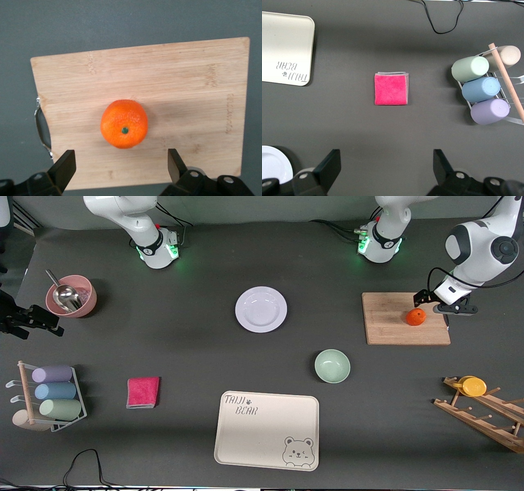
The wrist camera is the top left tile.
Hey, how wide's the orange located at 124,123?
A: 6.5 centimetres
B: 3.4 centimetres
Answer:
A
